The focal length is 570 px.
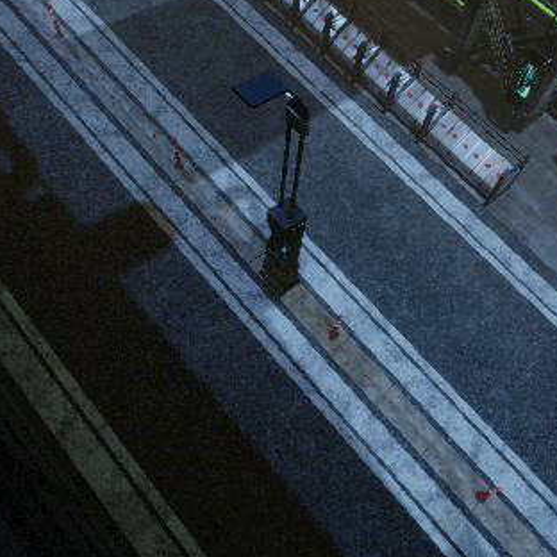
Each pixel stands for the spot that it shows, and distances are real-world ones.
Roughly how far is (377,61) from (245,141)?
407cm

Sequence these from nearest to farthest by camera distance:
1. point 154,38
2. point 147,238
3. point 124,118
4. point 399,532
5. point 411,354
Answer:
point 399,532 < point 411,354 < point 147,238 < point 124,118 < point 154,38

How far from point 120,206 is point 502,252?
826cm

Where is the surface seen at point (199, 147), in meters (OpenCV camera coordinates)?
(-1.69, -2.96, 13.16)

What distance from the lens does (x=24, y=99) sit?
530 inches

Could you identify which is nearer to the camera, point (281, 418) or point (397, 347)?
point (281, 418)

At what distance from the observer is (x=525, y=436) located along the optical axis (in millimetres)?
10465

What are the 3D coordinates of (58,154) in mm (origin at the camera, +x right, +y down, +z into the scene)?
(-4463, -2631, 12843)

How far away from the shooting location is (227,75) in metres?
14.2

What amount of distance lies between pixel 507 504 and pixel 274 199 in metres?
7.65

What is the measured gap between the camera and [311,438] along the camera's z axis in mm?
10356

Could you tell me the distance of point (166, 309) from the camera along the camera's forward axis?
11365 millimetres

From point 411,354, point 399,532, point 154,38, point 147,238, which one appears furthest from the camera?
point 154,38

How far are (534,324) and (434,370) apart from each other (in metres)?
2.58

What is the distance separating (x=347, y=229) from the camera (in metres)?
12.4

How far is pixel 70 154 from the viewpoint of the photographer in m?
12.9

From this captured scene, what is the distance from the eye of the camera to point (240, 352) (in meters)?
11.0

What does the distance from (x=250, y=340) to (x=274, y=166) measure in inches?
164

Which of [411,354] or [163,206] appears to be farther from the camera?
[163,206]

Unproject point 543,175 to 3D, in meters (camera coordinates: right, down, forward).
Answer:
(6.71, -2.61, 13.43)

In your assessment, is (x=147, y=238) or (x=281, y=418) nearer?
(x=281, y=418)

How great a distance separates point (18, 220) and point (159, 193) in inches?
102

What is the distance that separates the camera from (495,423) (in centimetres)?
1055
